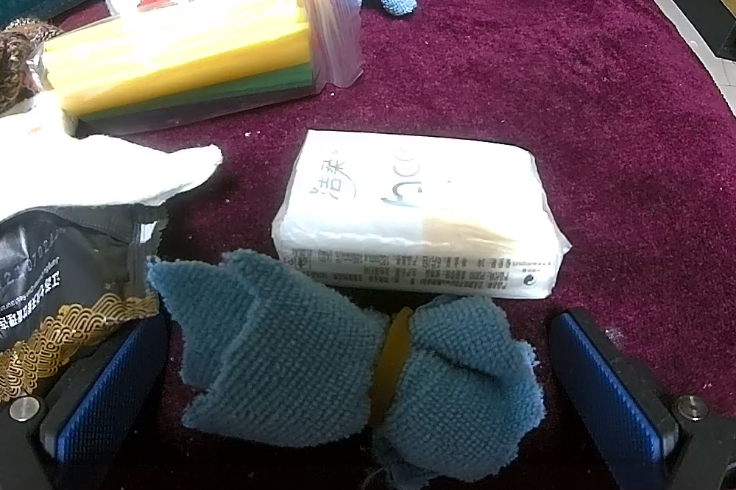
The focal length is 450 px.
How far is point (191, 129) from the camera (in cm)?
15.0
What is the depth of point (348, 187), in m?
0.108
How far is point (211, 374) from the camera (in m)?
0.076
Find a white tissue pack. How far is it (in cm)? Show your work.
Position in the image: (380, 211)
Edges: (282, 204), (554, 223)
Span in the image = √((554 - 282)² + (223 - 204)²) = 273 px
True span ≈ 6.5 cm
Depth = focal length × true span / span in the image = 450 × 6.5 / 273 = 10.7 cm
